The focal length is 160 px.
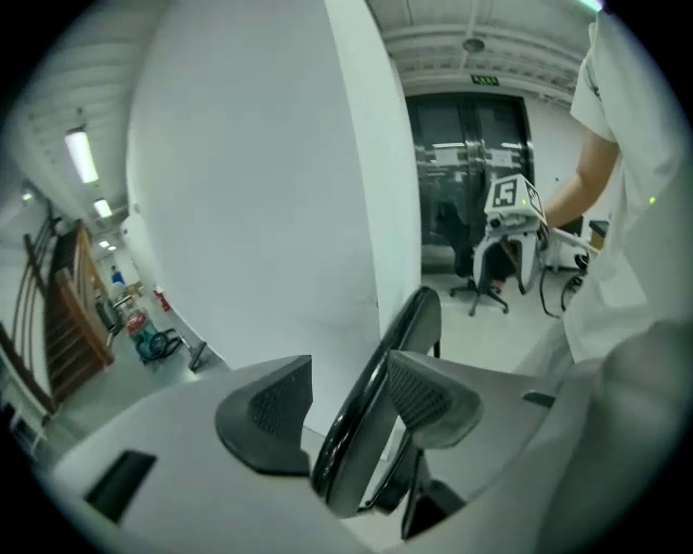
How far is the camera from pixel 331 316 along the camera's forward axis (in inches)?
7.75

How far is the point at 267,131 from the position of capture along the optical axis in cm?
12.7

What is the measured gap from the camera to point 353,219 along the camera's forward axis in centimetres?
13.5

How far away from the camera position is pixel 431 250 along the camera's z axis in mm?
2644

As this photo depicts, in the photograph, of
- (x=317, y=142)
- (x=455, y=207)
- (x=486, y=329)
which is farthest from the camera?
(x=455, y=207)

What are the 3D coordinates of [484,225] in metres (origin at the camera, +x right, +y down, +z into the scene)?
(2.191, -0.784, 2.096)

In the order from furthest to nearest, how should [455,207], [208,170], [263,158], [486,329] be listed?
[455,207] > [486,329] > [208,170] > [263,158]

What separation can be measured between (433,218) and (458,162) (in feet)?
3.128

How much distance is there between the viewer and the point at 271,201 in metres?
0.162

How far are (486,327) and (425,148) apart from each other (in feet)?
8.348

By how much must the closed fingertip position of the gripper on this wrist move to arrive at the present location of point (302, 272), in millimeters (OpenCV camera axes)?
(-59, -56, 76)

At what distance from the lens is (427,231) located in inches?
100.63

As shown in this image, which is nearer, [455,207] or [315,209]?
[315,209]

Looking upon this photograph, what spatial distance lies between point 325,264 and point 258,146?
0.152 meters

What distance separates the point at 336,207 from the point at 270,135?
0.109m

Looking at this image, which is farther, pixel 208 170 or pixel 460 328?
pixel 460 328

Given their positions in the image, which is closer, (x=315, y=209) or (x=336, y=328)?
(x=315, y=209)

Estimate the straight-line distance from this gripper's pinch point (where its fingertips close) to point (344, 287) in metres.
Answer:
0.073

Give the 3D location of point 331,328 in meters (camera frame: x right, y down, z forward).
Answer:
(-0.020, 0.070, 0.207)

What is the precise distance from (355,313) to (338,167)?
0.477 feet

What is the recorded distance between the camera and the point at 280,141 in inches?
5.01

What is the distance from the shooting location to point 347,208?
0.133 metres

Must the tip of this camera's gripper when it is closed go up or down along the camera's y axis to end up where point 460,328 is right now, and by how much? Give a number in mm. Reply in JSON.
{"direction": "down", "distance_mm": 471}

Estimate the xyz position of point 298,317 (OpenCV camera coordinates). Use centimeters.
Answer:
(-7.0, 6.2, 22.7)

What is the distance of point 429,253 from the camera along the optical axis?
2670 millimetres

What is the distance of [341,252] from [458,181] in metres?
2.876

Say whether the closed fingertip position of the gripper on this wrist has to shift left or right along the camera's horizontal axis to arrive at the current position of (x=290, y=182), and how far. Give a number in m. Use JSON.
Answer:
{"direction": "left", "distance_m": 0.063}
